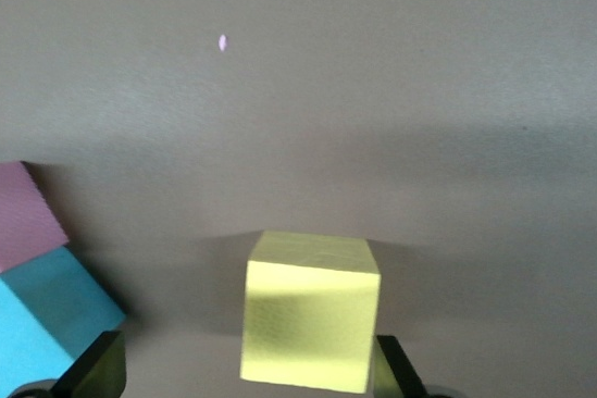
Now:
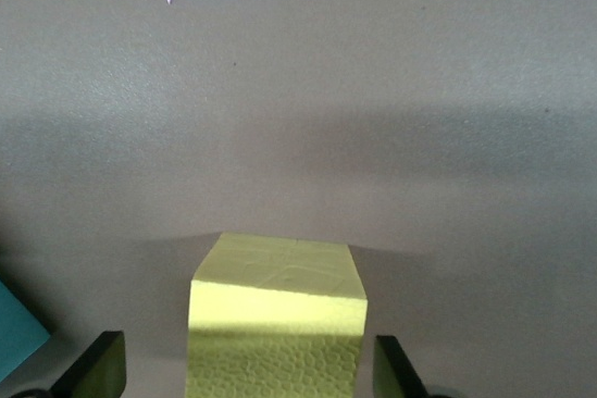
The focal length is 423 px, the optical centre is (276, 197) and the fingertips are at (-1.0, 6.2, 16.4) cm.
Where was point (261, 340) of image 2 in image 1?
[301, 306]
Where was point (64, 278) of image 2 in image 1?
[138, 268]
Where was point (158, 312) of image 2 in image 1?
[212, 295]
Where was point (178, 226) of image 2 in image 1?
[229, 226]
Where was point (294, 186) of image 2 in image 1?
[321, 192]
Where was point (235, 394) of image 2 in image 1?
[281, 348]
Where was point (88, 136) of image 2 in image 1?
[158, 155]
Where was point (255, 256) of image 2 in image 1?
[292, 246]
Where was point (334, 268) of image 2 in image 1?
[355, 254]
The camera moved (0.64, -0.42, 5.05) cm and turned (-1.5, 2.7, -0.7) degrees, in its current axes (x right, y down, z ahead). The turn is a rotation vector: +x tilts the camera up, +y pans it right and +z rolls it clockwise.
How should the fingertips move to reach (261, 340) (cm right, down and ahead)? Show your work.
In image 1: (301, 306)
Lens distortion: small
Corrected for the turn = (301, 306) rotated by (1.5, -2.7, 0.7) degrees = (280, 294)
Disparity in y = 294 - 340 = -46 px
Pixels from centre = 294 - 197 = 97 px
Depth = (focal length · move down - pixels from centre · move ahead) / disparity = (423 · (-0.42) - 97 · 5.05) / (-46) = (-177.66 - 489.85) / (-46) = -667.51 / (-46) = 14.5 cm
Right of the camera = (x - centre x) · depth / focal length = (261 - 276) · 14.5 / 423 = -0.5 cm
Down from the camera = (y - centre y) · depth / focal length = (340 - 197) · 14.5 / 423 = 4.9 cm
From the fingertips = (right, down, depth) - fingertips = (-0.5, 4.9, 14.5) - (-1.0, 6.2, 16.4) = (0.5, -1.3, -1.9) cm
Between the fingers? maybe
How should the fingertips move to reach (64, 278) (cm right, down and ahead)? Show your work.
In image 1: (138, 268)
Lens distortion: small
Corrected for the turn = (138, 268) rotated by (1.5, -2.7, 0.7) degrees = (115, 256)
Disparity in x = 115 - 64 = 51 px
Pixels from centre = 115 - 276 = -161 px
Depth = (focal length · move right - pixels from centre · move ahead) / disparity = (423 · 0.64 - (-161) · 5.05) / 51 = (270.72 - (-813.05)) / 51 = 1083.77 / 51 = 21.3 cm
Right of the camera = (x - centre x) · depth / focal length = (64 - 276) · 21.3 / 423 = -10.7 cm
Down from the camera = (y - centre y) · depth / focal length = (278 - 197) · 21.3 / 423 = 4.1 cm
From the fingertips = (right, down, depth) - fingertips = (-10.7, 4.1, 21.3) - (-1.0, 6.2, 16.4) = (-9.7, -2.1, 4.9) cm
Between the fingers? no
